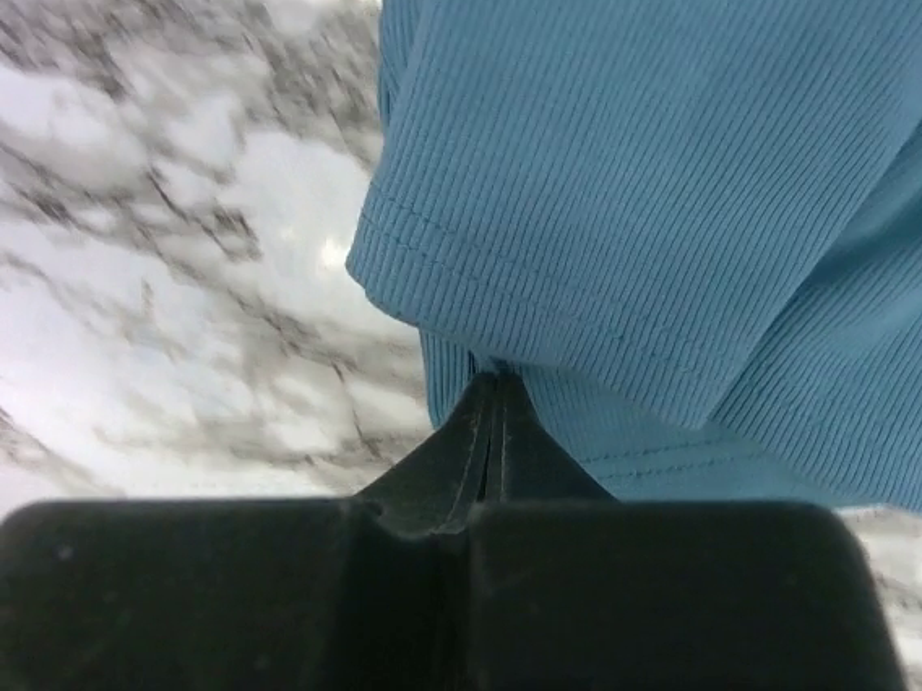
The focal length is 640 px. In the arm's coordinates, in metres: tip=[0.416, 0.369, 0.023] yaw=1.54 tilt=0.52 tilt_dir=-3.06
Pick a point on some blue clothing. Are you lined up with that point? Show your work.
Blue clothing: at (705, 180)
Where the gripper would land: (499, 382)
Error right in the picture ~ 0.039 m
Error up in the picture ~ 0.052 m
Picture right, in the arm's axes = (cos(yaw), sin(yaw)) = (cos(1.54), sin(1.54)) = (0.031, 1.000)
Picture up, in the arm's axes = (-sin(yaw), cos(yaw)) = (-1.000, 0.031)
Move = error right * picture right + error up * picture up = 0.039 * (0.031, 1.000) + 0.052 * (-1.000, 0.031) = (-0.051, 0.041) m
New position = tip + move = (0.416, 0.369) + (-0.051, 0.041) = (0.365, 0.410) m
Distance to move = sqrt((-0.051)**2 + 0.041**2) = 0.065 m
Lined up (within 0.02 m)? 0.065 >= 0.02, so no
